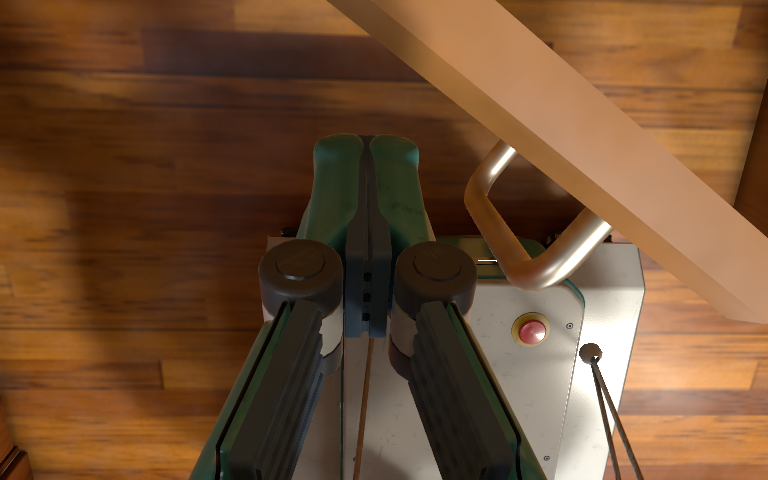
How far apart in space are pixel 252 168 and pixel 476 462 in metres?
0.79

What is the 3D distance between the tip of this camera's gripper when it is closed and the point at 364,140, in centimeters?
1.6

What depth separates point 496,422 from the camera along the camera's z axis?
80 mm

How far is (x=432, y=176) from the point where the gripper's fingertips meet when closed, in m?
0.72

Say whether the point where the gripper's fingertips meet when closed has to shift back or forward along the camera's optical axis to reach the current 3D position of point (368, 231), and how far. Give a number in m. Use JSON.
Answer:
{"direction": "back", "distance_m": 0.023}

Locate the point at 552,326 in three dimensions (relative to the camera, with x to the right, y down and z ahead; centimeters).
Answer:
(20.6, 10.6, 70.1)

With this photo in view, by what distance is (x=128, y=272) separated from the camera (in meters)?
0.88

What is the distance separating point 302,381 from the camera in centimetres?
9.2

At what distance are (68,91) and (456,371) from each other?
854mm

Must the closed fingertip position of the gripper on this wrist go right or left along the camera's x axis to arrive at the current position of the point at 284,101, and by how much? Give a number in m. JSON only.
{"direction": "left", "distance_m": 0.134}

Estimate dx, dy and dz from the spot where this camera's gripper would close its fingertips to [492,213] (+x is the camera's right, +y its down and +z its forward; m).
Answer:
(0.048, -0.003, 0.095)

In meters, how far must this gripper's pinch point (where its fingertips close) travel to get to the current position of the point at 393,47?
0.04

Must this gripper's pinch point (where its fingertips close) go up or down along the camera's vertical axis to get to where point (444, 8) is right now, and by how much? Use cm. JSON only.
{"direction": "up", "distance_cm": 3.6}

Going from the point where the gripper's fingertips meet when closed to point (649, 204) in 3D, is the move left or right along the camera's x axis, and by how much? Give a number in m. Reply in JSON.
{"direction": "right", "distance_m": 0.062}

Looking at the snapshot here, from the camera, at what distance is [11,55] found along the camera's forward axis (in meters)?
0.76

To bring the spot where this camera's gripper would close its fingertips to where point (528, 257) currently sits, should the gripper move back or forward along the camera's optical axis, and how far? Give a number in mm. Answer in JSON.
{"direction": "forward", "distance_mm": 55}

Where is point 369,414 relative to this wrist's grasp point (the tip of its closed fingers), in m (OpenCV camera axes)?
(-0.014, 0.231, 0.600)

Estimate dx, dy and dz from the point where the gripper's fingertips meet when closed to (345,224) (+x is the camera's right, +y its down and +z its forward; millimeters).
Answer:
(-3, 5, -25)

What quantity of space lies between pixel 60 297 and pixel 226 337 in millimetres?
260

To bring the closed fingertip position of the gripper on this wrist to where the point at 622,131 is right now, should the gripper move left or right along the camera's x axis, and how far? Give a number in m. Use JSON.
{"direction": "right", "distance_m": 0.053}
